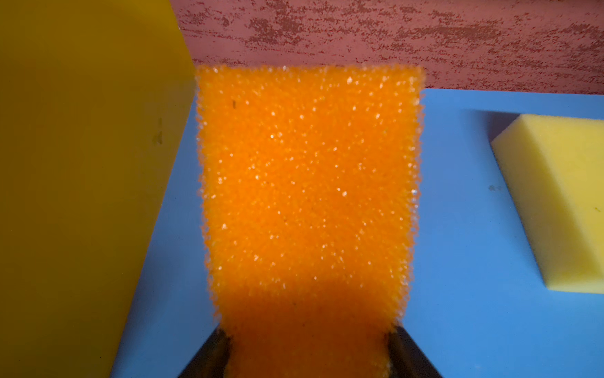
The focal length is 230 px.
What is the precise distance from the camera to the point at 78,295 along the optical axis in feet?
0.302

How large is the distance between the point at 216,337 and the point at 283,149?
0.201 ft

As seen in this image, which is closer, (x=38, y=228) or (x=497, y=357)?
(x=38, y=228)

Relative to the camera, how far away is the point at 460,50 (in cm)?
30.2

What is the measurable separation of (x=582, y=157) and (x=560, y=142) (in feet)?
0.042

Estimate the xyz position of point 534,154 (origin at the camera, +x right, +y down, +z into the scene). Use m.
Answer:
(0.144, -0.020, 0.139)

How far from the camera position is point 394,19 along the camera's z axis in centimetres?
27.7

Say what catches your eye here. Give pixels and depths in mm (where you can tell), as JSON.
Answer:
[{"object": "orange-topped sponge", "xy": [308, 181]}, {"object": "yellow side panel", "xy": [70, 160], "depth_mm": 87}]

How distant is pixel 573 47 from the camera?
0.289 m

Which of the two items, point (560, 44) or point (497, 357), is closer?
point (497, 357)

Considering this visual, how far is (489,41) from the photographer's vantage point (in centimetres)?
29.1

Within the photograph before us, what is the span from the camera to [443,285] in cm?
12.8

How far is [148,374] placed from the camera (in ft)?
0.355

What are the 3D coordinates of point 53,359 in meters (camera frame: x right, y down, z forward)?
(-0.086, 0.055, 0.083)

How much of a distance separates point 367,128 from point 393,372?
0.246ft

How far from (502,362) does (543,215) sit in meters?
0.081

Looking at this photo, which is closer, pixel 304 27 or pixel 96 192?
pixel 96 192

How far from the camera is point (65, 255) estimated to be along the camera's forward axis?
3.41 inches
